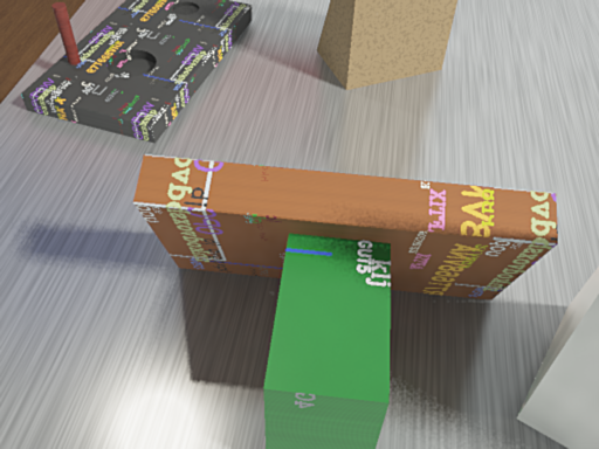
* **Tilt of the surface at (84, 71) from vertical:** 90 degrees
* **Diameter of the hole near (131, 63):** 1.3 in
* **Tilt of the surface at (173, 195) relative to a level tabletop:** 22 degrees
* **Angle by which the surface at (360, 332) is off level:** 0 degrees
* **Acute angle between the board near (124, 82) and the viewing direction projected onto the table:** 17 degrees
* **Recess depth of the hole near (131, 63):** 0.3 in
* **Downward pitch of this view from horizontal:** 47 degrees
